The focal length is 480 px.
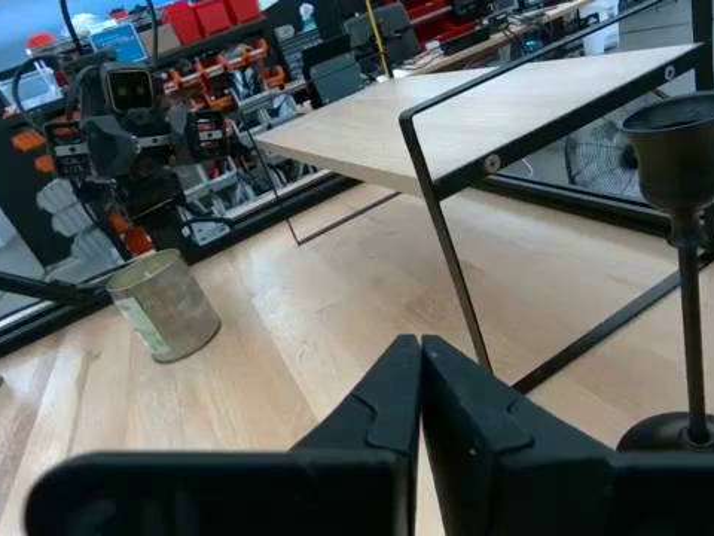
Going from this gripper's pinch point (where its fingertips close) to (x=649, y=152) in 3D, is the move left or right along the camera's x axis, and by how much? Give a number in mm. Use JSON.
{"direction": "right", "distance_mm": 75}

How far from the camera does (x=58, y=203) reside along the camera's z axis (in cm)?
275.0

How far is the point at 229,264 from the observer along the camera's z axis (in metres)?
0.68

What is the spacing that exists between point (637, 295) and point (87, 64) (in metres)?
0.60

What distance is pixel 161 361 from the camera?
494 millimetres

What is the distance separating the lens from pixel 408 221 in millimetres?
593

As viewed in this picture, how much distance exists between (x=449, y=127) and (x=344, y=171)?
7.7 centimetres

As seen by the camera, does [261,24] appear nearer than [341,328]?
No

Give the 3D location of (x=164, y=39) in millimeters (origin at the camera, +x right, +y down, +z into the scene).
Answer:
(-886, -1052, 2232)

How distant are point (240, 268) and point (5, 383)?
0.31 metres

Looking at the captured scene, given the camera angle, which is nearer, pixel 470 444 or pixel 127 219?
pixel 470 444

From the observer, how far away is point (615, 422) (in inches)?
10.02

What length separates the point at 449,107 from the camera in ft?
1.19

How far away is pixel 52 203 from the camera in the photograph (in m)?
2.74

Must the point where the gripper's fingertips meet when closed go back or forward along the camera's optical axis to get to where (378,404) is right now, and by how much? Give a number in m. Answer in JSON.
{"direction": "back", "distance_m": 0.038}

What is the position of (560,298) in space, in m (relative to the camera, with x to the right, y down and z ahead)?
(0.154, 0.023, 0.360)

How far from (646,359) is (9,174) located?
4.46m

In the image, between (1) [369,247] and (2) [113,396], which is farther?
(1) [369,247]

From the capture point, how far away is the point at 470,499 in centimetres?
6.7

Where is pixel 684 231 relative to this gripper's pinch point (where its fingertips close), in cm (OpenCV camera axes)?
(9.4, -3.2, 4.4)

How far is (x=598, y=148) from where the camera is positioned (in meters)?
1.79

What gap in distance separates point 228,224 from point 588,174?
4.915 feet

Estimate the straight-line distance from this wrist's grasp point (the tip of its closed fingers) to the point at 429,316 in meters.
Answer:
0.30

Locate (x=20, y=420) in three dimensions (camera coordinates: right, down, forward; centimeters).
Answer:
(-33.9, 15.4, 48.7)

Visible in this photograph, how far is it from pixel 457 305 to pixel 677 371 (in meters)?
0.17

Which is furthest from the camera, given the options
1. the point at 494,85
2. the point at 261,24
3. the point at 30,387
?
the point at 261,24

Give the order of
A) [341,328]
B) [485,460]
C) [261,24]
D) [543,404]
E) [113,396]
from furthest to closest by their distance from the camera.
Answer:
[261,24] → [113,396] → [341,328] → [543,404] → [485,460]
